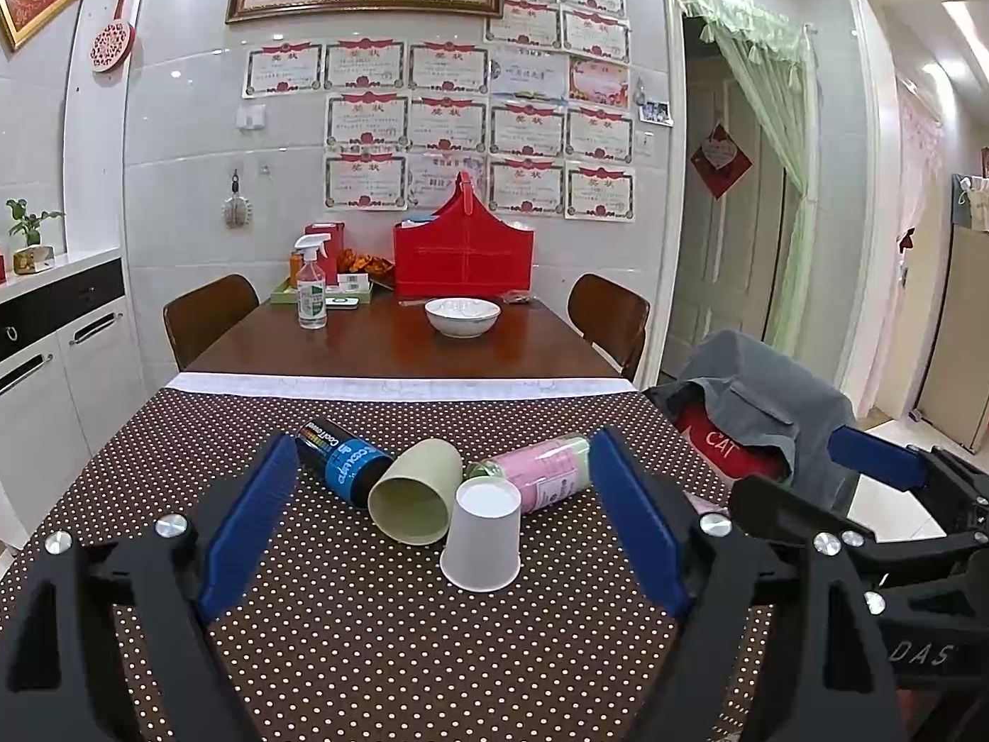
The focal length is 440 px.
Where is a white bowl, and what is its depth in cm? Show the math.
Position in the image: (462, 316)
Endpoints: (427, 318), (497, 318)
Size in pixels = 497 - 427 = 70 px
Physical size ≈ 15.2 cm
Distance = focal length · physical size / size in pixels = 440 · 15.2 / 70 = 95.5 cm
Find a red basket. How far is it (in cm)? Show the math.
Position in the image: (463, 261)
Endpoints: (391, 236), (534, 236)
Size in pixels = 534 - 391 = 143 px
Physical size ≈ 42.6 cm
Distance = focal length · physical size / size in pixels = 440 · 42.6 / 143 = 131.1 cm
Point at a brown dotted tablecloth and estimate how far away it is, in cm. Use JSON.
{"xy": [366, 640], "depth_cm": 27.1}
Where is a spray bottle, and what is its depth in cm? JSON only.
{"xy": [311, 289], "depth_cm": 96.2}
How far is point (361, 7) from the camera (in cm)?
120.5
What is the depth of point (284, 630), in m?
0.270
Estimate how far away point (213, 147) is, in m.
1.308
